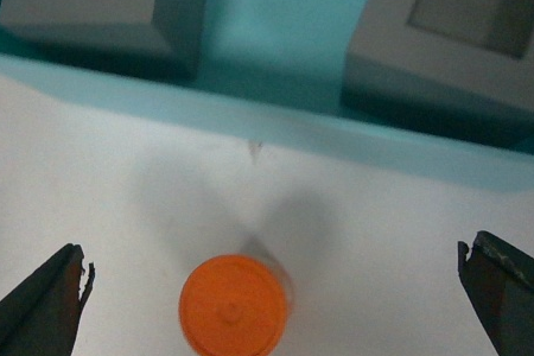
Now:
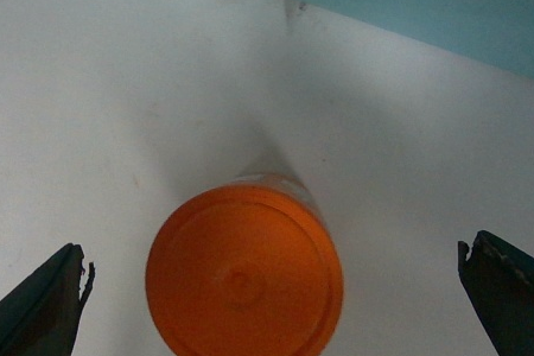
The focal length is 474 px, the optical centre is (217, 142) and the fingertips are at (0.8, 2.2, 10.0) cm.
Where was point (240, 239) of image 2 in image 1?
[229, 286]
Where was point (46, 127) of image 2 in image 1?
[101, 242]
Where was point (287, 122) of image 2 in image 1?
[261, 221]
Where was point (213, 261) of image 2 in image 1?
[214, 300]
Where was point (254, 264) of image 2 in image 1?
[238, 299]
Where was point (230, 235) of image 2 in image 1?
[223, 284]
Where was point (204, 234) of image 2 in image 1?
[208, 285]
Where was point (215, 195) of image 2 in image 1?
[212, 262]
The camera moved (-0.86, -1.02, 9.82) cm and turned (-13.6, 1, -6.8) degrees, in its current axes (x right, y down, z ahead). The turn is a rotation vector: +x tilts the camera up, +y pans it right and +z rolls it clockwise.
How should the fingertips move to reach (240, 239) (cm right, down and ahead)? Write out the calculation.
Same point in image 1: (229, 286)
Lens distortion: small
Corrected for the turn = (229, 286) rotated by (13.6, -1, 6.8) degrees = (210, 169)
Parallax in y = 169 − 239 = -70 px
Pixels from centre = 169 − 142 = 27 px
Depth = (focal length × move down − pixels from centre × move ahead) / parallax = (474 × (-1.02) − 27 × 9.82) / (-70) = (-483.48 − 265.14) / (-70) = -748.62 / (-70) = 10.7 cm
Right of the camera = (x − centre x) × depth / focal length = (240 − 217) × 10.7 / 474 = 0.5 cm
Down from the camera = (y − centre y) × depth / focal length = (239 − 142) × 10.7 / 474 = 2.2 cm
From the fingertips = (right, down, depth) − fingertips = (0.5, 2.2, 10.7) − (0.8, 2.2, 10.0) = (-0.3, 0.0, 0.7) cm
Would the fingertips close on that exact spot? maybe
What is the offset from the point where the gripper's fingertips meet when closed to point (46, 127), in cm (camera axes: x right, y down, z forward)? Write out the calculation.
Same point in image 1: (101, 242)
Lens distortion: small
Corrected for the turn = (101, 242) rotated by (13.6, -1, 6.8) degrees = (90, 114)
Parallax in x = 90 − 46 = 44 px
Pixels from centre = 90 − 217 = -127 px
Depth = (focal length × move right − pixels from centre × move ahead) / parallax = (474 × (-0.86) − (-127) × 9.82) / 44 = (-407.64 − (-1247.14)) / 44 = 839.5 / 44 = 19.1 cm
Right of the camera = (x − centre x) × depth / focal length = (46 − 217) × 19.1 / 474 = -6.9 cm
Down from the camera = (y − centre y) × depth / focal length = (127 − 142) × 19.1 / 474 = -0.6 cm
From the fingertips = (right, down, depth) − fingertips = (-6.9, -0.6, 19.1) − (0.8, 2.2, 10.0) = (-7.7, -2.8, 9.1) cm
Would the fingertips close on that exact spot? no
